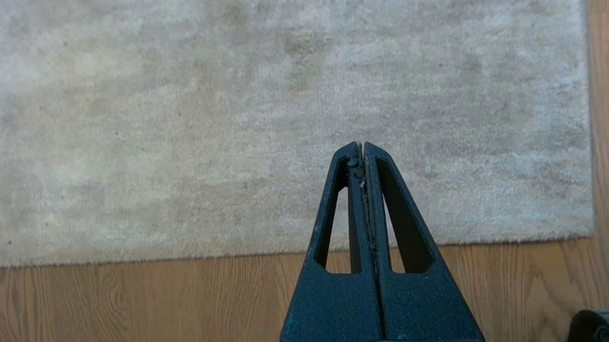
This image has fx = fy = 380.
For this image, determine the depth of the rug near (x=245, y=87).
around 618 millimetres

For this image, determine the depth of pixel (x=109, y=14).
around 650 millimetres

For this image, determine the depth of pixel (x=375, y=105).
around 590 millimetres

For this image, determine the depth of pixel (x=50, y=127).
around 662 millimetres

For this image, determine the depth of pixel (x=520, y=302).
around 557 millimetres

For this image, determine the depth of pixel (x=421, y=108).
around 580 millimetres

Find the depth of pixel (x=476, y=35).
around 572 millimetres

